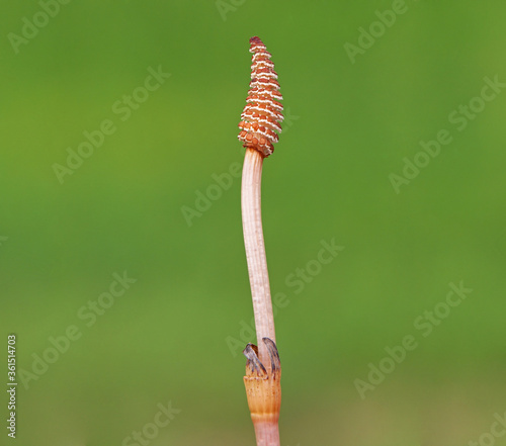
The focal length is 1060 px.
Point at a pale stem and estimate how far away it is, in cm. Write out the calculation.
Location: (257, 253)
Edges: (247, 148), (273, 443)
Size in pixels = √((273 − 247)² + (443 − 148)²) = 296 px
True size ≈ 7.0 cm
Depth = focal length × true size / size in pixels = 1060 × 7.0 / 296 = 25.1 cm
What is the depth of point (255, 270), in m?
0.25
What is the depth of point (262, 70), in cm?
25.2
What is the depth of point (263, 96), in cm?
25.1
